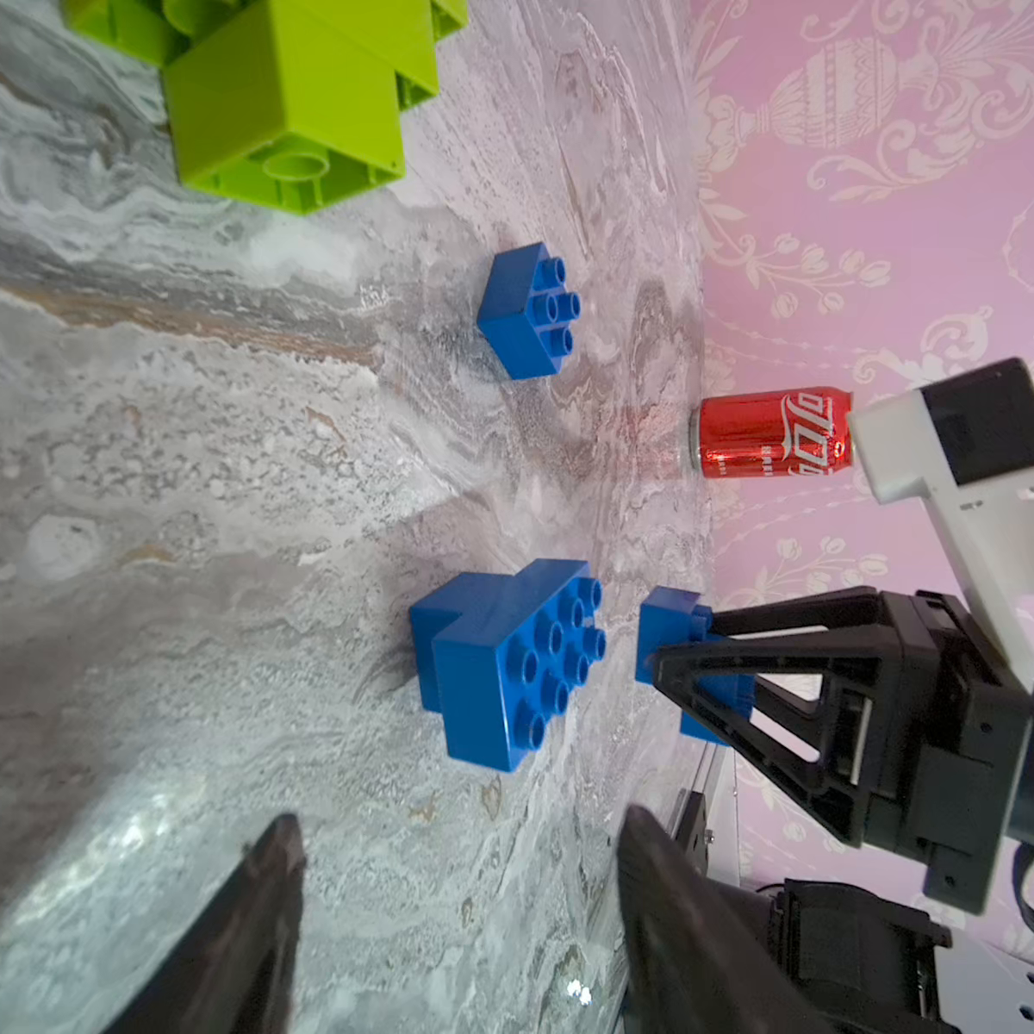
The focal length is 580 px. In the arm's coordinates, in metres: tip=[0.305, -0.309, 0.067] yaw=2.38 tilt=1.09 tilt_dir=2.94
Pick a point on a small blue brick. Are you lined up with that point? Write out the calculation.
Small blue brick: at (507, 637)
Spot straight below the gripper: (247, 764)
Offset right in the image ≈ 0.049 m
Offset up in the image ≈ 0.021 m
Image right, in the arm's axes = (cos(yaw), sin(yaw)) = (cos(2.38), sin(2.38)) = (-0.724, 0.690)
Image up, in the arm's axes = (-sin(yaw), cos(yaw)) = (-0.690, -0.724)
Move = offset right * image right + offset up * image up = 0.049 * (-0.724, 0.690) + 0.021 * (-0.690, -0.724) = (-0.050, 0.019) m
New position = tip + move = (0.305, -0.309) + (-0.050, 0.019) = (0.255, -0.290) m
Distance to move = sqrt((-0.050)^2 + 0.019^2) = 0.053 m
Lined up (within 0.02 m)? 0.053 >= 0.02, so no
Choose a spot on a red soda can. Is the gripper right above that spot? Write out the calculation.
Red soda can: at (777, 432)
Spot straight below the gripper: (247, 764)
Offset right in the image ≈ 0.431 m
Offset up in the image ≈ 0.110 m
Image right, in the arm's axes = (cos(yaw), sin(yaw)) = (cos(2.38), sin(2.38)) = (-0.724, 0.690)
Image up, in the arm's axes = (-sin(yaw), cos(yaw)) = (-0.690, -0.724)
Move = offset right * image right + offset up * image up = 0.431 * (-0.724, 0.690) + 0.110 * (-0.690, -0.724) = (-0.388, 0.218) m
New position = tip + move = (0.305, -0.309) + (-0.388, 0.218) = (-0.083, -0.091) m
Distance to move = sqrt((-0.388)^2 + 0.218^2) = 0.445 m
Lined up (within 0.02 m)? 0.445 >= 0.02, so no
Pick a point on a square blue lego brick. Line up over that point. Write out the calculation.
Square blue lego brick: at (531, 307)
Spot straight below the gripper: (247, 764)
Offset right in the image ≈ 0.097 m
Offset up in the image ≈ 0.116 m
Image right, in the arm's axes = (cos(yaw), sin(yaw)) = (cos(2.38), sin(2.38)) = (-0.724, 0.690)
Image up, in the arm's axes = (-sin(yaw), cos(yaw)) = (-0.690, -0.724)
Move = offset right * image right + offset up * image up = 0.097 * (-0.724, 0.690) + 0.116 * (-0.690, -0.724) = (-0.150, -0.017) m
New position = tip + move = (0.305, -0.309) + (-0.150, -0.017) = (0.155, -0.326) m
Distance to move = sqrt((-0.150)^2 + (-0.017)^2) = 0.151 m
Lined up already (within 0.02 m)? 0.151 >= 0.02, so no
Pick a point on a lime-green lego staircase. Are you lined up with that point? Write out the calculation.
Lime-green lego staircase: at (295, 80)
Spot straight below the gripper: (247, 764)
Offset right in the image ≈ -0.016 m (measured in the arm's xy plane; from this camera angle, the point appears right of the landing spot)
Offset up in the image ≈ 0.116 m
Image right, in the arm's axes = (cos(yaw), sin(yaw)) = (cos(2.38), sin(2.38)) = (-0.724, 0.690)
Image up, in the arm's axes = (-sin(yaw), cos(yaw)) = (-0.690, -0.724)
Move = offset right * image right + offset up * image up = -0.016 * (-0.724, 0.690) + 0.116 * (-0.690, -0.724) = (-0.068, -0.095) m
New position = tip + move = (0.305, -0.309) + (-0.068, -0.095) = (0.237, -0.404) m
Distance to move = sqrt((-0.068)^2 + (-0.095)^2) = 0.117 m
Lined up (within 0.02 m)? 0.117 >= 0.02, so no
